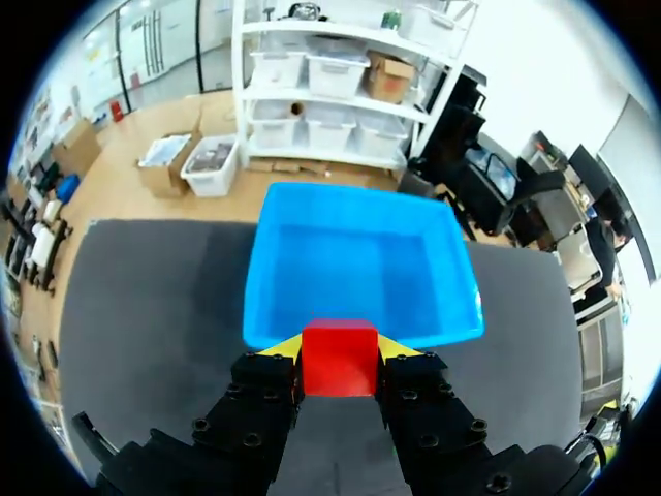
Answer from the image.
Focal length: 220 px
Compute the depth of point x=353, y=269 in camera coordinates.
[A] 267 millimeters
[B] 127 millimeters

A

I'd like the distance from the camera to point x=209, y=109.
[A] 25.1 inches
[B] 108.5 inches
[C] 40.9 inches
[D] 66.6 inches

D

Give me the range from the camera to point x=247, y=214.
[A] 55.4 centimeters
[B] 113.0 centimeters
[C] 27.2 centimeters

B

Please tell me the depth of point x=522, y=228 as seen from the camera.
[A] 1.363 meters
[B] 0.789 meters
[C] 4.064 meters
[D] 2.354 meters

A

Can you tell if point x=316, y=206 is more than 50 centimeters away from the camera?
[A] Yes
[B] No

B

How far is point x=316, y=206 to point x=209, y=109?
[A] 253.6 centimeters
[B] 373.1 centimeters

A

